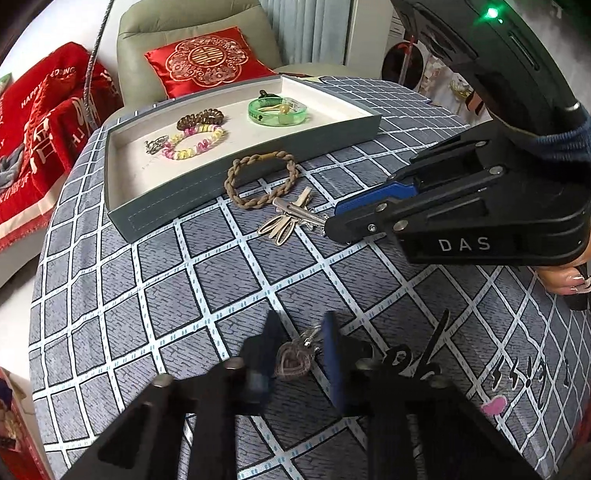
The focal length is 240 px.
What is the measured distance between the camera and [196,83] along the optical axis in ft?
2.103

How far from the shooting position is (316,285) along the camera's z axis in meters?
0.142

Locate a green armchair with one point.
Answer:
(198, 14)

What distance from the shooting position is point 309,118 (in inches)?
11.31

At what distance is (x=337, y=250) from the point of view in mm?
159

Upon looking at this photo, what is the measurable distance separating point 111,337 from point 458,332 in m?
0.228

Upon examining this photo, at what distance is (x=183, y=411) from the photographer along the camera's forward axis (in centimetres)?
5.9

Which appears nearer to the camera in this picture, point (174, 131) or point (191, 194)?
point (191, 194)

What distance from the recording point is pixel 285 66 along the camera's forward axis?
2.937 feet

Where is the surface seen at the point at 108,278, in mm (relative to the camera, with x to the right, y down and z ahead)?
(-140, 26, 137)

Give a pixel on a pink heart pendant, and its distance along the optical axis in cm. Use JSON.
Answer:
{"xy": [293, 361], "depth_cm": 11.2}

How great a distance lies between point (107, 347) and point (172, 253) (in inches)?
3.21

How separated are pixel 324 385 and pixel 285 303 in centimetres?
5.2

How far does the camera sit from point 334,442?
0.086 meters

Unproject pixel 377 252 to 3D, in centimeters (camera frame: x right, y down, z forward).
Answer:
(5.7, 0.9, 15.9)

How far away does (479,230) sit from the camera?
63mm

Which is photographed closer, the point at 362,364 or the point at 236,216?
the point at 362,364

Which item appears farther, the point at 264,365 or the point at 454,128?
the point at 454,128

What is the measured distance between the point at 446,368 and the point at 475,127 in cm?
15.7
